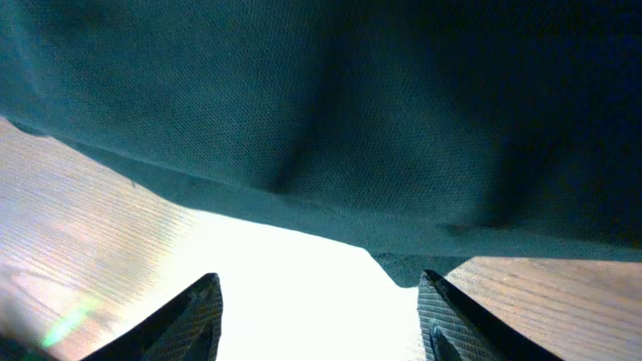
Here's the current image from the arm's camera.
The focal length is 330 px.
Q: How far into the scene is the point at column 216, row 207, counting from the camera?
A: 5 inches
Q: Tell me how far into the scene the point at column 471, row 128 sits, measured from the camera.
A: 3 inches
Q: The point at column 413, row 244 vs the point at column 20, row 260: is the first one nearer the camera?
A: yep
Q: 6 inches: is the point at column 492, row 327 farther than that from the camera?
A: nope
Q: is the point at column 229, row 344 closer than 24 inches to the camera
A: yep
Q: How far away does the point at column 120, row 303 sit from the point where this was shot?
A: 10 inches
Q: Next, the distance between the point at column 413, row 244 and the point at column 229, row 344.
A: 7 inches
